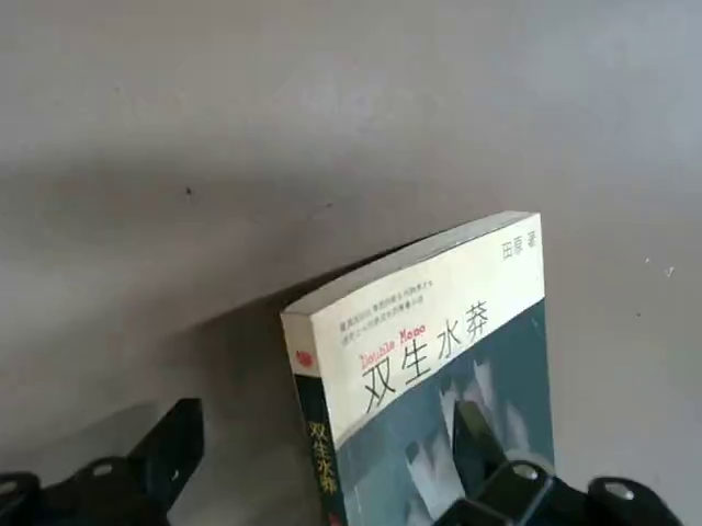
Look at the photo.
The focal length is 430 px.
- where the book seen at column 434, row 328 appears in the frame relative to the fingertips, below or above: above
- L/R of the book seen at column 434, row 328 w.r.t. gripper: right
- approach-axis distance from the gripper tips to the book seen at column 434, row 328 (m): 0.03
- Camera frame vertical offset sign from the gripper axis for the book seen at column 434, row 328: up
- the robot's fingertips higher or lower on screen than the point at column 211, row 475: higher
